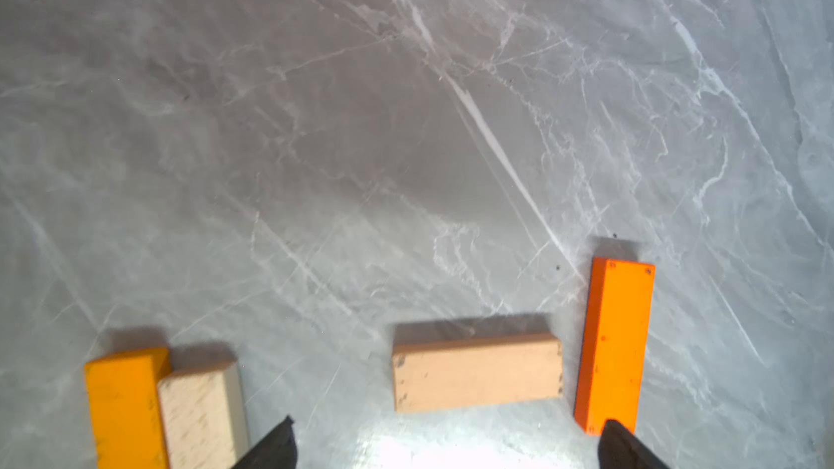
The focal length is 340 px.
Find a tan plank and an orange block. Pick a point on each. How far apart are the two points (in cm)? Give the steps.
Tan plank: pixel (452, 374), depth ≈ 17.1 cm
Orange block: pixel (622, 281), depth ≈ 17.9 cm
Offset across the image ≈ 10.1 cm
Depth offset = 17.9 − 17.1 = 0.8 cm
Total distance = √(offset across the image² + depth offset²) = √(10.1² + 0.8²) = 10.1 cm
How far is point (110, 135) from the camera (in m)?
0.16
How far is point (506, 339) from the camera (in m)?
0.18
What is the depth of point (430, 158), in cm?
17.9
